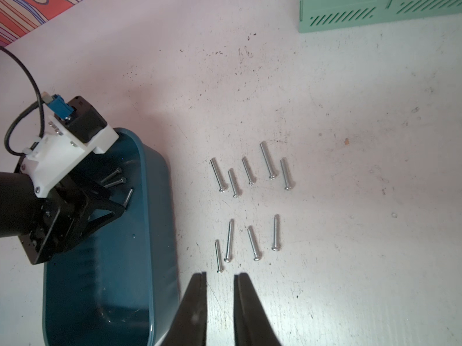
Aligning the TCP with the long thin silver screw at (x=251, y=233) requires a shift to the right.
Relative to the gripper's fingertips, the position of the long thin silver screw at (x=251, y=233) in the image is higher.
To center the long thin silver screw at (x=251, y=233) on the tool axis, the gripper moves 0.03 metres right and 0.07 metres down.
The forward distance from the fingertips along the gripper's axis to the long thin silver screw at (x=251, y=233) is 0.11 metres.
